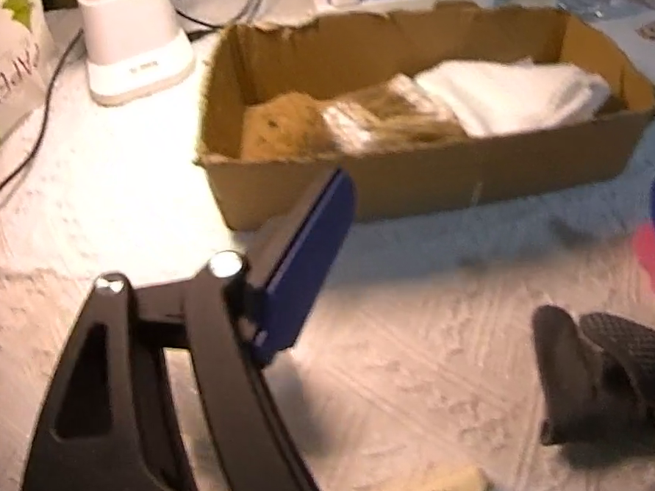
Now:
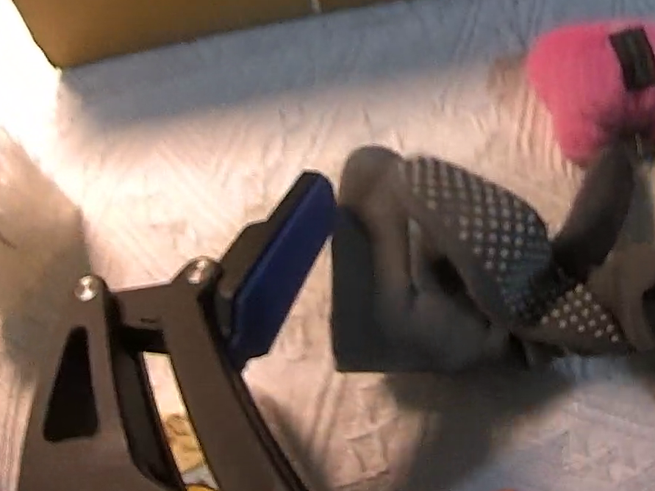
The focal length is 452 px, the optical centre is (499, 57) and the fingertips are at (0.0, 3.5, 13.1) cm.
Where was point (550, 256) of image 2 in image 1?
out of view
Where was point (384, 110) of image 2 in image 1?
[538, 279]
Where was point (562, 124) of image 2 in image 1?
out of view
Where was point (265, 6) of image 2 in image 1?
[434, 202]
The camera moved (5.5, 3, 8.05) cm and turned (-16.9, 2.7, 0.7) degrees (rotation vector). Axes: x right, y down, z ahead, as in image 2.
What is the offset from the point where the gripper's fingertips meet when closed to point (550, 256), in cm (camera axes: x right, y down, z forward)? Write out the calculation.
In image 1: out of view, so can't triangulate
Estimated depth ≈ 11.1 cm
Right of the camera ≈ 1.4 cm
Down from the camera ≈ 5.3 cm
From the fingertips = (right, down, depth) - fingertips = (1.4, 5.3, 11.1) - (0.0, 3.5, 13.1) = (1.4, 1.8, -2.0) cm
Between the fingers? maybe
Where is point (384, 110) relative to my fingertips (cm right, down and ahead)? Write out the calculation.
In image 1: (538, 279)
Lens distortion: noticeable, but triangulation still works here
With the camera's turn undone = (538, 279) rotated by (16.9, -2.7, -0.7) degrees = (516, 130)
Shift in x = 516 - 384 = 132 px
Pixels from centre = 516 - 499 = 17 px
Depth = (focal length × move right - pixels from centre × move ahead) / shift = (452 × 5.5 - 17 × 8.05) / 132 = (2486 - 136.85) / 132 = 2349.15 / 132 = 17.8 cm
Right of the camera = (x - centre x) × depth / focal length = (384 - 499) × 17.8 / 452 = -4.5 cm
Down from the camera = (y - centre y) × depth / focal length = (110 - 57) × 17.8 / 452 = 2.1 cm
From the fingertips = (right, down, depth) - fingertips = (-4.5, 2.1, 17.8) - (0.0, 3.5, 13.1) = (-4.5, -1.4, 4.7) cm
Between the fingers? no
